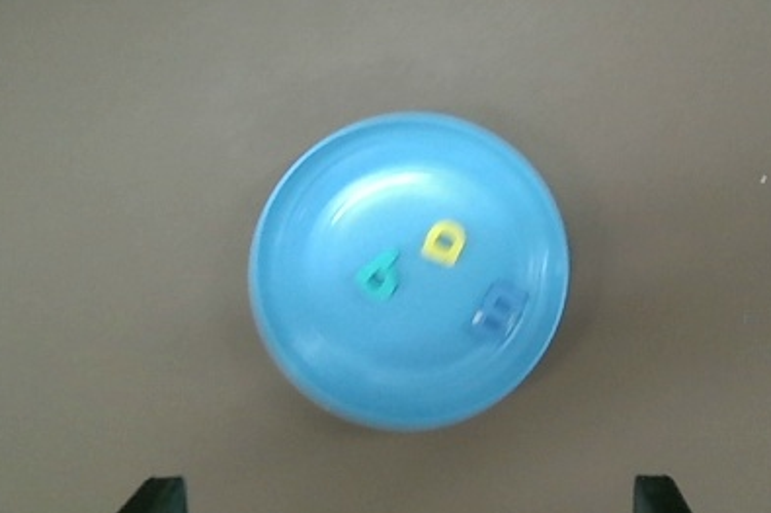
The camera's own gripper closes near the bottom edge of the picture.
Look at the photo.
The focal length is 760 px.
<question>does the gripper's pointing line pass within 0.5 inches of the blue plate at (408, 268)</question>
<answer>No</answer>
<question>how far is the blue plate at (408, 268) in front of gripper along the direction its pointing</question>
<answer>Approx. 12.9 inches</answer>
